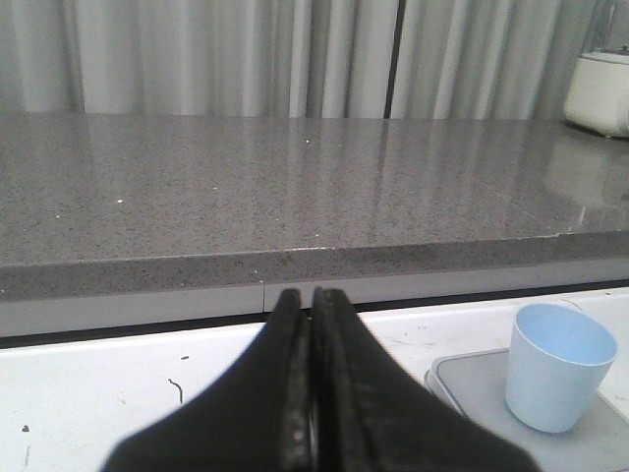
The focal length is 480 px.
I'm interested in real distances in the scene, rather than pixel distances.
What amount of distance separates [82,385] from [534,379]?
0.401m

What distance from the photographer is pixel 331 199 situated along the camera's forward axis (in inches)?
26.96

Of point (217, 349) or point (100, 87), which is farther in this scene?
point (100, 87)

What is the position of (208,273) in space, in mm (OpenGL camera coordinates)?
(-116, -65, -524)

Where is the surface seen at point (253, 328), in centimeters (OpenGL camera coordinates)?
(-7.2, -13.2, -55.6)

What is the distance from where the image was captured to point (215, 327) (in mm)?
555

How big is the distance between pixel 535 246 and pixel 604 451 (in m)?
0.281

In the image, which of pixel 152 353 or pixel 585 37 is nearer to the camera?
pixel 152 353

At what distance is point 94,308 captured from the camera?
514mm

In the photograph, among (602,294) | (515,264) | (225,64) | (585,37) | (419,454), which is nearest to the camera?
(419,454)

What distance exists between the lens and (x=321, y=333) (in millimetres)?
105

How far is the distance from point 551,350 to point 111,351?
1.391 feet

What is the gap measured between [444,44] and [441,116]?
175mm

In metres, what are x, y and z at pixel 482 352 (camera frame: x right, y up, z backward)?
(0.166, -0.138, -0.484)

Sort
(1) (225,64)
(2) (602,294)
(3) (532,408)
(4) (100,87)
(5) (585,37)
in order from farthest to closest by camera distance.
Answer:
(5) (585,37)
(1) (225,64)
(4) (100,87)
(2) (602,294)
(3) (532,408)

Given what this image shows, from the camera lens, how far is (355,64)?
1173 millimetres

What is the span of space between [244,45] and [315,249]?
68.8 centimetres

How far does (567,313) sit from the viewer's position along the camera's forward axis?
414 mm

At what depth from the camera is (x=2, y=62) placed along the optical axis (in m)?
0.977

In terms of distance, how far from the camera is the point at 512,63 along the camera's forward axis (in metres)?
1.271

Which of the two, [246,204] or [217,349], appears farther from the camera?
[246,204]

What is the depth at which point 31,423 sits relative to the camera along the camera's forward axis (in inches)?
16.44

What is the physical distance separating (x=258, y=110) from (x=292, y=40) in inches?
6.86
